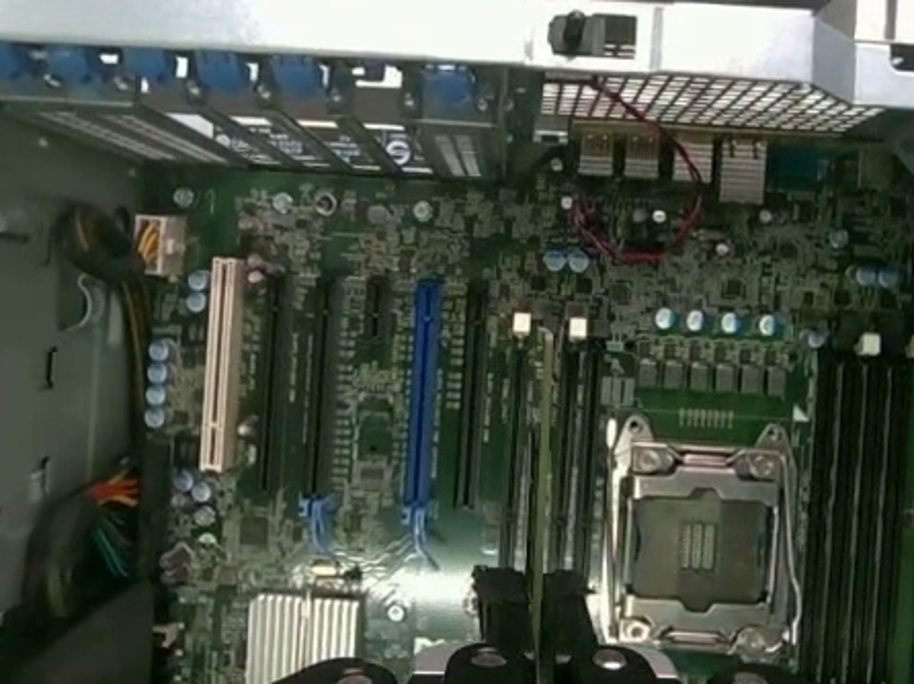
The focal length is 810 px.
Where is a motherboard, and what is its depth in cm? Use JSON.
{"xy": [414, 388], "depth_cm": 32.4}
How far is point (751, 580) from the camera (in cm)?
32.6
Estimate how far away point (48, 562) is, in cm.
26.7
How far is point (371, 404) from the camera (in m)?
0.334
